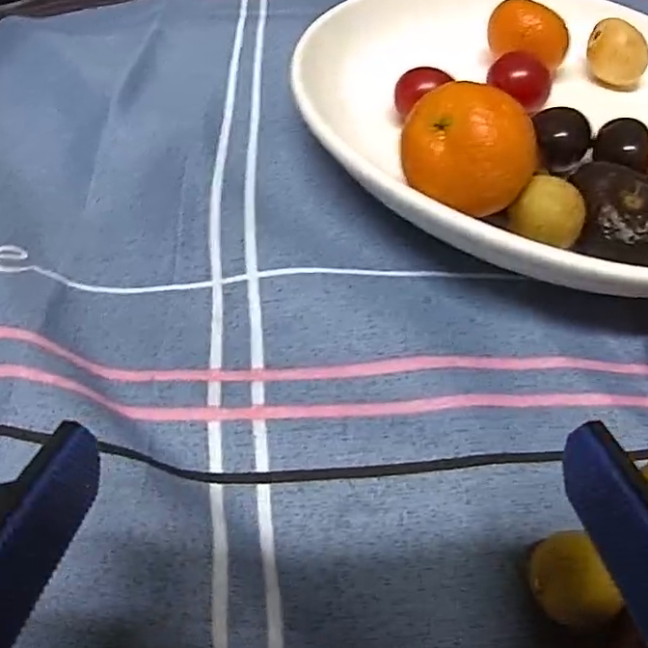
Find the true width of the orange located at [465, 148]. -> 4.3 cm.
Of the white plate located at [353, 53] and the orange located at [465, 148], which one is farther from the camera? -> The white plate.
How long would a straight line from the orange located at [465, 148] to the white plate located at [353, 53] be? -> 13.3 cm.
